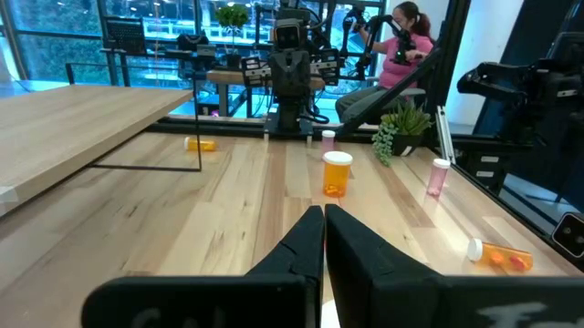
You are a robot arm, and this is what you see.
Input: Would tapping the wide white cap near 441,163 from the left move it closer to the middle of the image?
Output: No.
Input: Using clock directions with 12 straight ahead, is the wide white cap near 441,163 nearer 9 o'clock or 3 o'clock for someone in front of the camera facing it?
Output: 9 o'clock.
